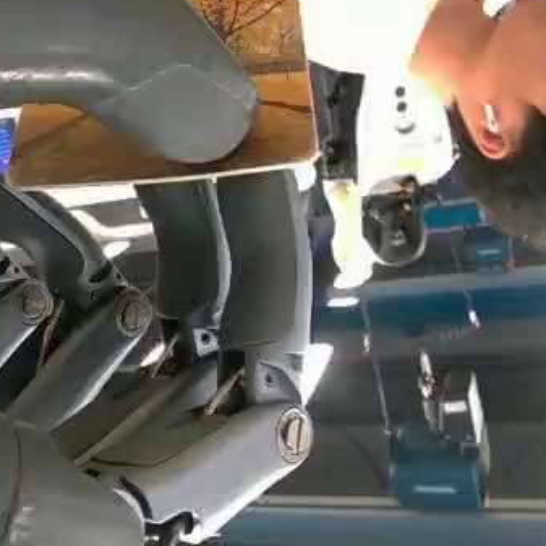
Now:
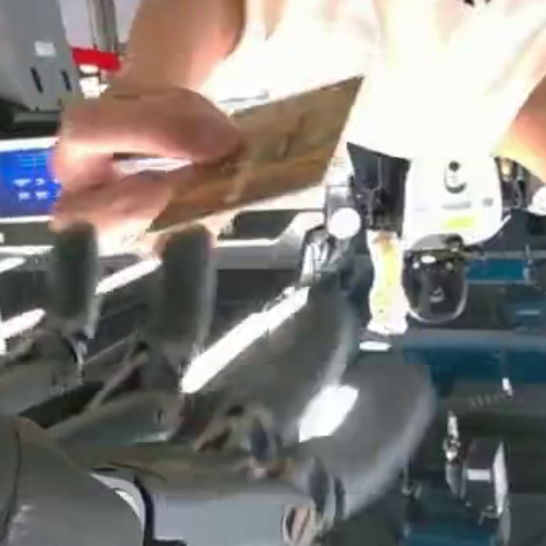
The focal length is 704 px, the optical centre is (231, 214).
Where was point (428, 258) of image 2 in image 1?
[385, 201]
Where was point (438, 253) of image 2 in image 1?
[395, 196]
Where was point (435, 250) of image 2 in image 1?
[391, 193]
